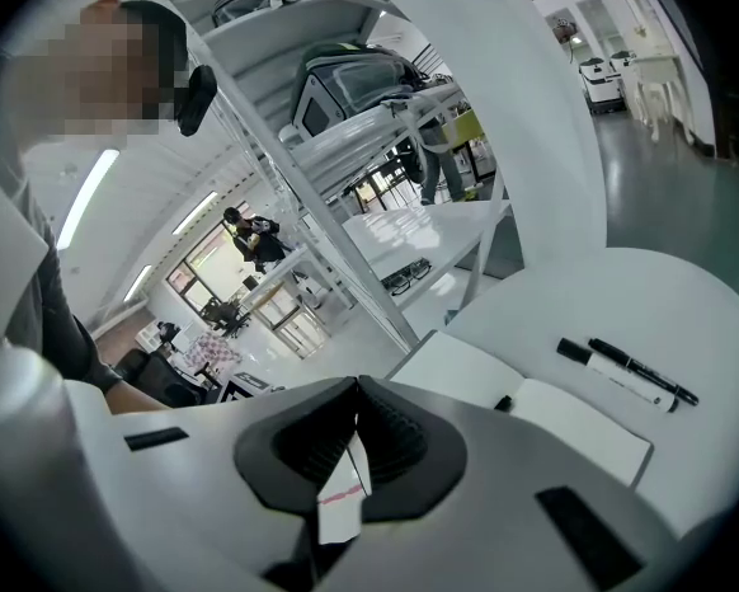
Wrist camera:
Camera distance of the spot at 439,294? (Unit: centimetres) Estimated at 116.8 cm.
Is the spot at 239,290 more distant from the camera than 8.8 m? no
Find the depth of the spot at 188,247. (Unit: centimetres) I'd estimate 337.9 cm.
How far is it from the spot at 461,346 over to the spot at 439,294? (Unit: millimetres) Straight line: 985 mm.
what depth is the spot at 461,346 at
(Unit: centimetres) It's 24.0 cm away.
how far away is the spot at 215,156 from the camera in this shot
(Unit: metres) Looks like 2.193 m.
